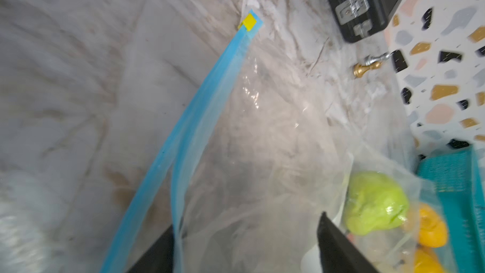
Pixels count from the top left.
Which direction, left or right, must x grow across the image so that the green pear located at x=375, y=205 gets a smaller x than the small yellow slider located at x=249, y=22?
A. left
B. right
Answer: A
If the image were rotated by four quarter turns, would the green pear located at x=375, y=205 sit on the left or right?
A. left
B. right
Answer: B
